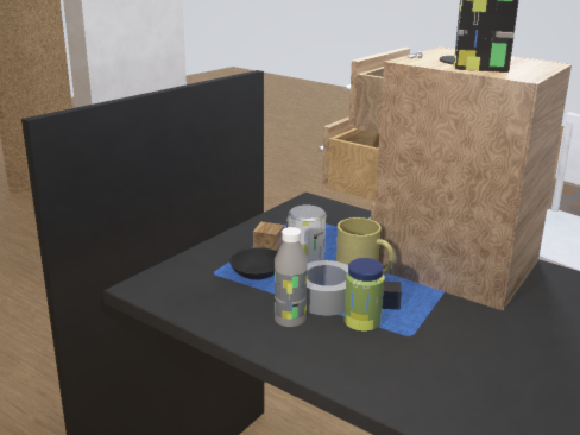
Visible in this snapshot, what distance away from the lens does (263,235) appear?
1.29 meters

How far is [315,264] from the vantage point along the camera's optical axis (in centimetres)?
117.4

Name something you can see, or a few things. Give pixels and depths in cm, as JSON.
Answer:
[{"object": "can", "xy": [310, 229], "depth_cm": 121.7}, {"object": "cube", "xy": [391, 295], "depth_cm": 111.1}, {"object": "bowl", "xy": [254, 263], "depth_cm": 126.7}]

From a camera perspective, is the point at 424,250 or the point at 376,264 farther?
the point at 424,250

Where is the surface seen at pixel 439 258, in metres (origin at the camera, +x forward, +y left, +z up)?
(1.159, -0.278, -0.077)

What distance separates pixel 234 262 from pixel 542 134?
619mm

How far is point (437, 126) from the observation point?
1.07 meters

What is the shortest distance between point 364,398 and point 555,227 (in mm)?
1597

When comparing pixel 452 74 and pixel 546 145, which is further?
pixel 546 145

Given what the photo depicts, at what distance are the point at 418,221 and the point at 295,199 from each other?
49.0 centimetres

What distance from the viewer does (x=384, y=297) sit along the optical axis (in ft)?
3.66

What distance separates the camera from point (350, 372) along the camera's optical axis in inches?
37.97

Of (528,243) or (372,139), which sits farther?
(372,139)

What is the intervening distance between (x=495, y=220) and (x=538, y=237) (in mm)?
229

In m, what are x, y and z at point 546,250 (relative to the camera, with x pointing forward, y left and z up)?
(2.069, -0.866, -0.113)

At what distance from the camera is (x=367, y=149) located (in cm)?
118.5

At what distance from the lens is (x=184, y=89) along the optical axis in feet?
4.63

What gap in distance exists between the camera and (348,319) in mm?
1058
